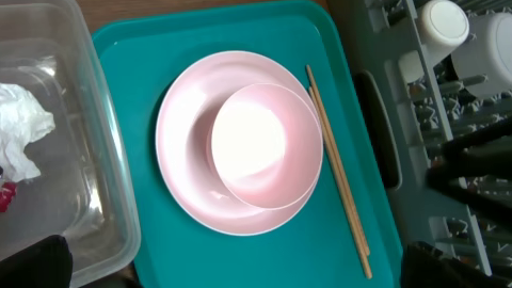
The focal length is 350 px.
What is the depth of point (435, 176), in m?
0.26
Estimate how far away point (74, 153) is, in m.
0.30
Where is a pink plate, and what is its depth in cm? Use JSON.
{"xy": [228, 70], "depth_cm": 36.1}
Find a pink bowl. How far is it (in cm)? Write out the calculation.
Pixel: (266, 136)
Opposite edges: (266, 84), (266, 208)
Size in pixels = 208 - 84 = 124 px
True size ≈ 12.2 cm
Distance from the camera = focal length * true size / size in pixels = 350 * 12.2 / 124 = 34.4 cm
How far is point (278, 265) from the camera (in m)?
0.37
